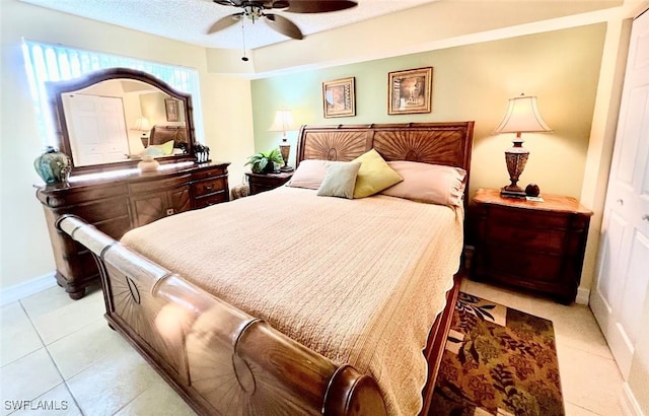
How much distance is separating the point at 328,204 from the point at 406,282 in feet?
4.41

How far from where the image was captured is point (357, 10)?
2748mm

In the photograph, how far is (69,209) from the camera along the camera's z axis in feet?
8.11

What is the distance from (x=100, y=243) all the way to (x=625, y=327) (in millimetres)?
3050

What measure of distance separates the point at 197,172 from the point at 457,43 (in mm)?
2987

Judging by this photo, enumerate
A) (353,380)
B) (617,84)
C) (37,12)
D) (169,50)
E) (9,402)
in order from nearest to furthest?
(353,380)
(9,402)
(617,84)
(37,12)
(169,50)

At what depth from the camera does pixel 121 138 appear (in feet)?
10.3

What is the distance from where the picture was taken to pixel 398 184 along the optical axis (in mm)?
2760

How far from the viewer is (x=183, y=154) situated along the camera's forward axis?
12.5 ft

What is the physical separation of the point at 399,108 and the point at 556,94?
1359 mm

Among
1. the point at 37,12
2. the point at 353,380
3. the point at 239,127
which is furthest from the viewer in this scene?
the point at 239,127

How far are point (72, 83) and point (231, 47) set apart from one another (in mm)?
1804

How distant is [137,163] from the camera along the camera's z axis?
3.30 meters

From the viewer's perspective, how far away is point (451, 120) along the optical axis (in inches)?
117

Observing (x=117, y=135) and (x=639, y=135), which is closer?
(x=639, y=135)

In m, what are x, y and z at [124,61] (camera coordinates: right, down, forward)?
(-2.12, -1.55, 3.17)

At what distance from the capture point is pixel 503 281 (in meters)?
2.59

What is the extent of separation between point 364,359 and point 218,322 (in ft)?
1.60

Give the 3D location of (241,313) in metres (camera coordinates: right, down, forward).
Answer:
(-0.28, 0.35, 1.01)

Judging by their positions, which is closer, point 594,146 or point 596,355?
point 596,355

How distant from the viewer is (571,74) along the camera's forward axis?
239 cm

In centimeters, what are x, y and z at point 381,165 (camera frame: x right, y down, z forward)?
(55, -40, 287)

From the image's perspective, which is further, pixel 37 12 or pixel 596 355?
pixel 37 12
